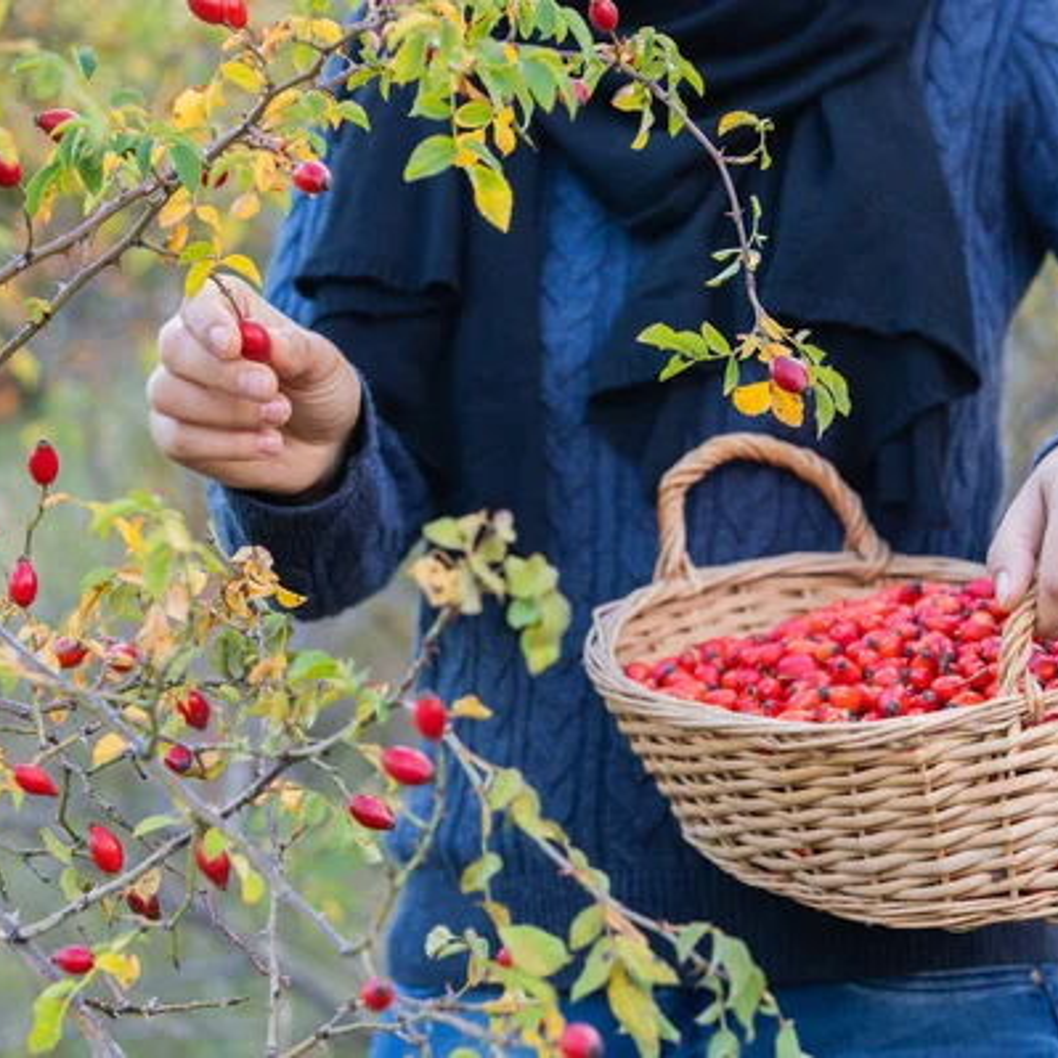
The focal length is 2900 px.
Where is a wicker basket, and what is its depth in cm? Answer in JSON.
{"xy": [947, 770], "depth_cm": 120.4}
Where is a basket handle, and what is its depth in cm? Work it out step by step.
Position in the image: (754, 454)
Edges: (658, 497), (860, 499)
Span in the image = √((860 - 658)² + (499 - 497)²) = 202 px
Physical span ≈ 10.0 cm
Distance from the camera = focal length · physical span / span in the image = 2900 · 10.0 / 202 = 143.6 cm
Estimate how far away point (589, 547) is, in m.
1.49
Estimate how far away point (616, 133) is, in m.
1.48
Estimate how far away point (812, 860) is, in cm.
124.1
